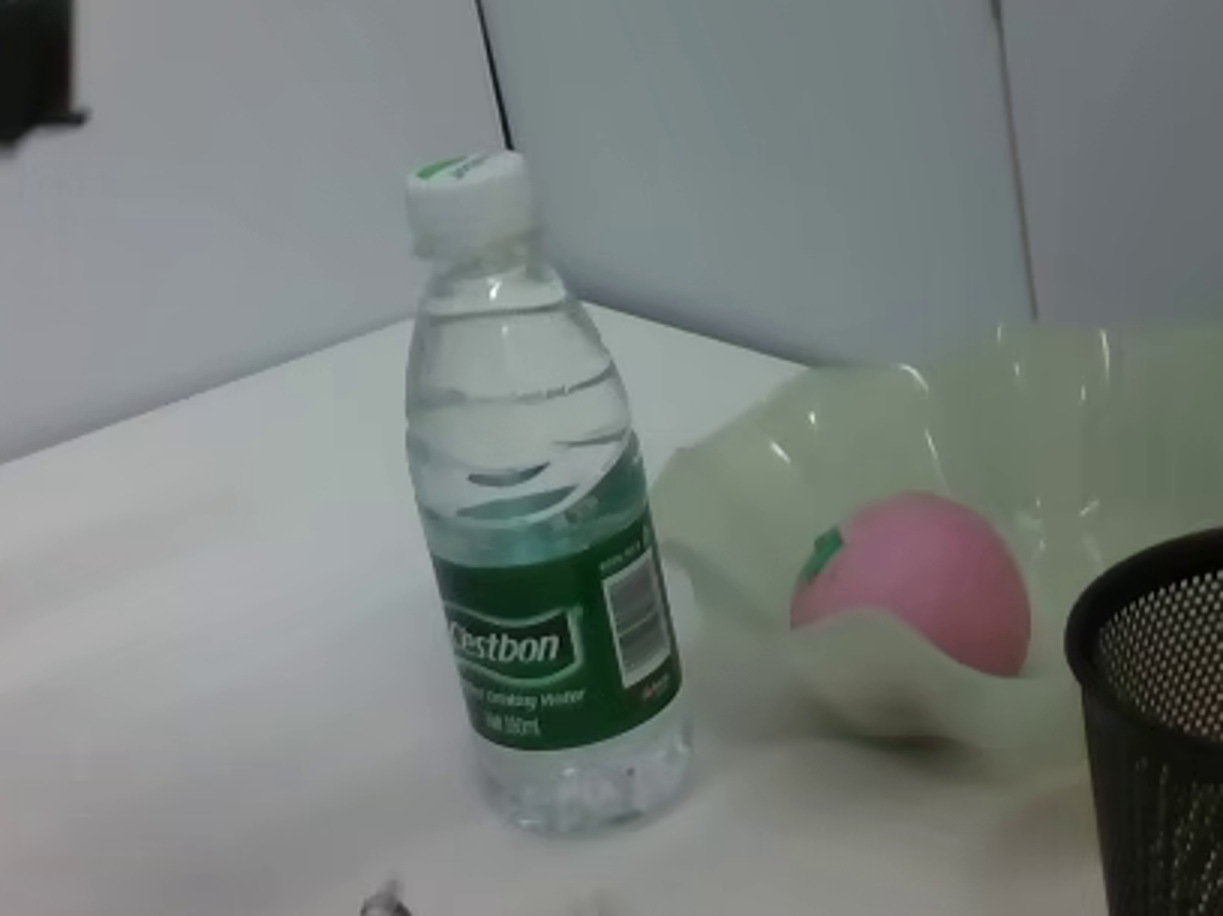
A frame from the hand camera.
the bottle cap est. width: 3.0 centimeters
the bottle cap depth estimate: 43.9 centimeters
